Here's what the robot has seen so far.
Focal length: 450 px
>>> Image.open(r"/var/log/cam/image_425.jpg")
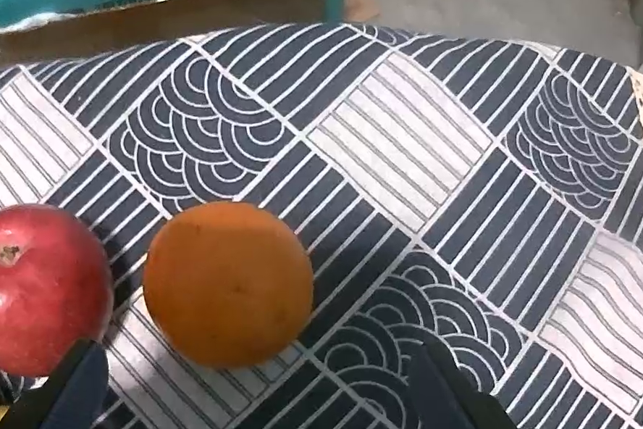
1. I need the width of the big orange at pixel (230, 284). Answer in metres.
approximately 0.060 m
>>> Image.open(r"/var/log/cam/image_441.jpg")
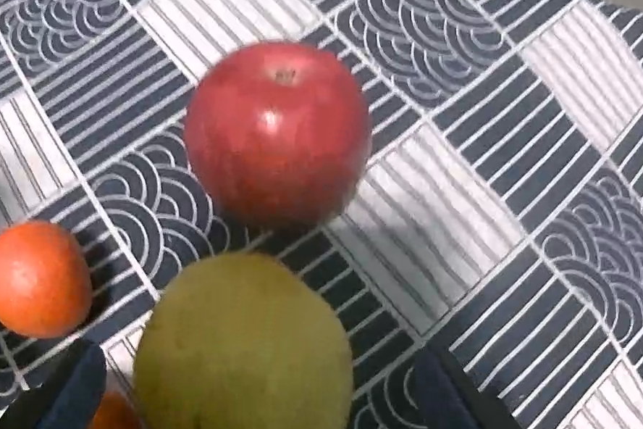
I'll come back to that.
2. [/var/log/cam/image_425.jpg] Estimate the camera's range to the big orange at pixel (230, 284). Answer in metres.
approximately 0.148 m
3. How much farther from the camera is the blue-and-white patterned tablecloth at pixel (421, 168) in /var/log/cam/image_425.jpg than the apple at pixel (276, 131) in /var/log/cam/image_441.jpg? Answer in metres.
0.069 m
